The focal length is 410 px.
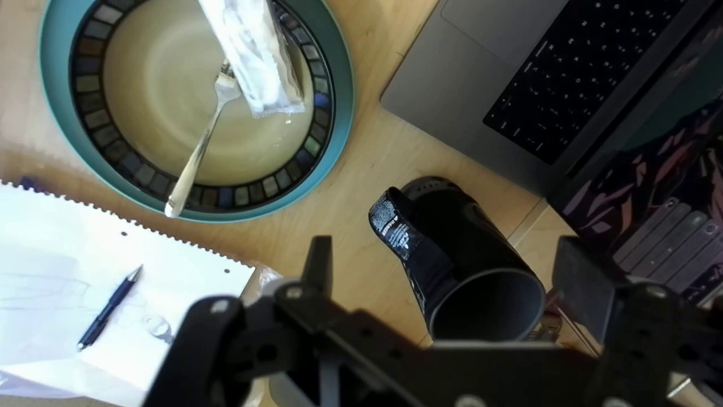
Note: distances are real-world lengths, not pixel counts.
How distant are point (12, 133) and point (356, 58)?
1.051 ft

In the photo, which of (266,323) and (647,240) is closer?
(266,323)

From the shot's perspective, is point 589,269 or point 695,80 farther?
point 695,80

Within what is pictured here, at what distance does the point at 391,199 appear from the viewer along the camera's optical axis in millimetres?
384

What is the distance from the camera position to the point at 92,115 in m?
0.324

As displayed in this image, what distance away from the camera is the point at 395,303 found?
57.1 centimetres

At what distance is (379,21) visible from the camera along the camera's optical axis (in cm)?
38.5

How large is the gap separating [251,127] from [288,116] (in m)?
0.038

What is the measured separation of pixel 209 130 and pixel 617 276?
322 mm

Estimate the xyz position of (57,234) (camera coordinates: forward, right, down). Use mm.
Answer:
(407, -302, 29)

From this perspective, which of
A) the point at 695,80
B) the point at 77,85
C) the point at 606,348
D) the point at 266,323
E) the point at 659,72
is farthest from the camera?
the point at 659,72

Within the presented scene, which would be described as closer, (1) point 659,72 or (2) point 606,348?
(2) point 606,348

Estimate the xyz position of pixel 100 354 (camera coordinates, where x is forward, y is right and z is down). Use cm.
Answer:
(48.0, -30.6, 17.3)

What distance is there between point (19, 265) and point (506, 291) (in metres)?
0.477

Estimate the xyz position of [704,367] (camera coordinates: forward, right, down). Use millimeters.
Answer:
(113, 93, 44)

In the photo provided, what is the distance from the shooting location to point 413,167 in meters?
0.467

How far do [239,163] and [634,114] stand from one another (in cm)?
42.0

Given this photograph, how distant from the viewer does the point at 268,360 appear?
4.54 inches

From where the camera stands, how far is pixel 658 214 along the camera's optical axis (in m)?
0.358

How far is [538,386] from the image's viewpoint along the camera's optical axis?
8.4 cm

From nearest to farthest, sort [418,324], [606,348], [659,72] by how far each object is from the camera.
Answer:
[606,348] → [659,72] → [418,324]

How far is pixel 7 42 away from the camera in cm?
34.2

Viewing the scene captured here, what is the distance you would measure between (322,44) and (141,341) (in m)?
0.389
